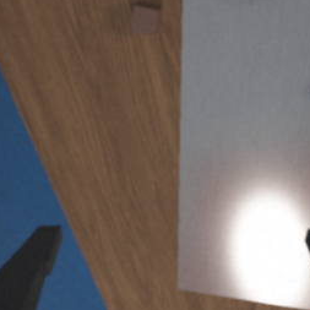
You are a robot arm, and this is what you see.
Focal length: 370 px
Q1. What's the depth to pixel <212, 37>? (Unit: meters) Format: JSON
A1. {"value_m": 0.357}

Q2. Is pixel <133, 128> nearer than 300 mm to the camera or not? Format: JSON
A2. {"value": false}

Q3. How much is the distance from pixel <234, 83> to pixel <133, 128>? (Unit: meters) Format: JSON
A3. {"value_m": 0.132}

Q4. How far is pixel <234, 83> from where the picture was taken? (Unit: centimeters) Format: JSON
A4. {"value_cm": 38.0}

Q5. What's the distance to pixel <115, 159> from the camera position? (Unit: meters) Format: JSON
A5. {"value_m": 0.473}

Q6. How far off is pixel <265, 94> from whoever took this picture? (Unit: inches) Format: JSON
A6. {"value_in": 14.9}

